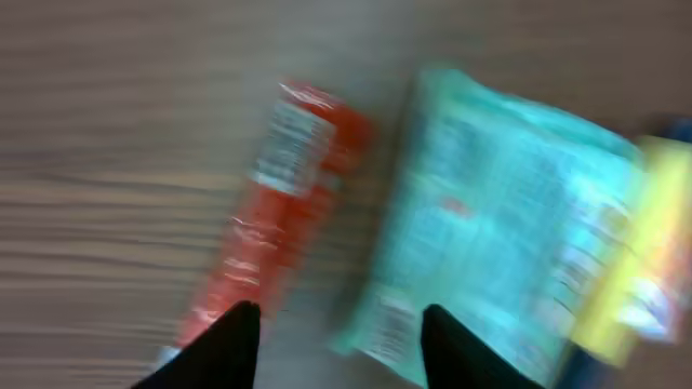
Q1. How far would I have to move to get from the teal packet at [517, 177] to the barcode label at [301, 133] in a straight line, in cm? No need to be exact. Format: JSON
A1. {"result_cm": 8}

Q2. How long is the barcode label at [301, 133], measured along its longest visible side, in cm? No need to be exact. Format: JSON
A2. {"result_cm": 4}

Q3. The barcode label at [301, 133] vs the teal packet, which is nearer the lens? Format: JSON
A3. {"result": "teal packet"}

Q4. For a 6 centimetres opening, is the barcode label at [301, 133] narrow enough? Format: JSON
A4. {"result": true}

